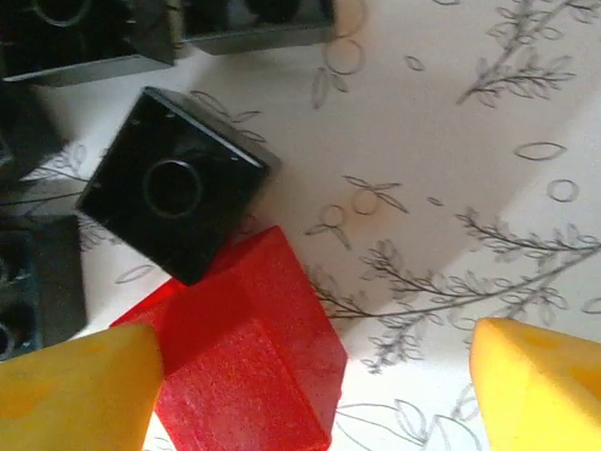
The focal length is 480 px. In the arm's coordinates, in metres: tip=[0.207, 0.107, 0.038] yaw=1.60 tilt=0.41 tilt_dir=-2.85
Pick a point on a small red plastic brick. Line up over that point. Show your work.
Small red plastic brick: pixel (255, 358)
Spot straight below the gripper: (322, 310)
Error right in the picture ≈ -0.012 m
Error up in the picture ≈ -0.002 m
Picture right, in the arm's axes = (cos(yaw), sin(yaw)) = (cos(1.60), sin(1.60)) = (-0.029, 1.000)
Picture up, in the arm's axes = (-sin(yaw), cos(yaw)) = (-1.000, -0.029)
Move = error right × picture right + error up × picture up = -0.012 × (-0.029, 1.000) + (-0.002) × (-1.000, -0.029) = (0.002, -0.012) m
Goal = tip + move = (0.207, 0.107) + (0.002, -0.012) = (0.209, 0.095) m
Distance to move = √(0.002² + (-0.012)²) = 0.012 m
Lined up to begin with (within 0.02 m)? 0.012 < 0.02, so yes
